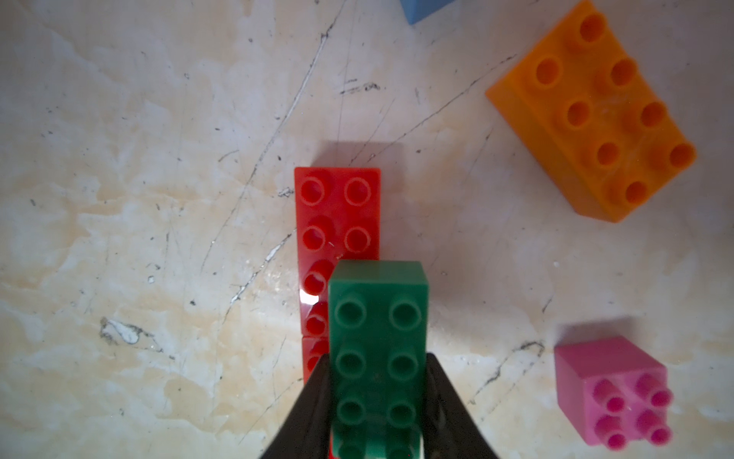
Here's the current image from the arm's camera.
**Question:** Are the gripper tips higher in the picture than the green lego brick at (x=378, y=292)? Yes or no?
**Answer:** No.

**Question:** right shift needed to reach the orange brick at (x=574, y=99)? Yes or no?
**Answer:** yes

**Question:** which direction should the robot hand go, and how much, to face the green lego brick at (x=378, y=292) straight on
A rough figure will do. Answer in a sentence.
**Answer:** Getting the TCP in line with the green lego brick at (x=378, y=292) takes 0 centimetres right and 3 centimetres up.

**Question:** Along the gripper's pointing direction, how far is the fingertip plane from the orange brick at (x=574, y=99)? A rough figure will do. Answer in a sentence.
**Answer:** In the pointing direction, the distance still to close between the jaws and the orange brick at (x=574, y=99) is 3 centimetres.

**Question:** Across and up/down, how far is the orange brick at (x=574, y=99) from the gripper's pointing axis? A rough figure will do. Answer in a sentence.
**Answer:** The alignment correction needed for the orange brick at (x=574, y=99) in the tool frame is 7 centimetres right and 8 centimetres up.

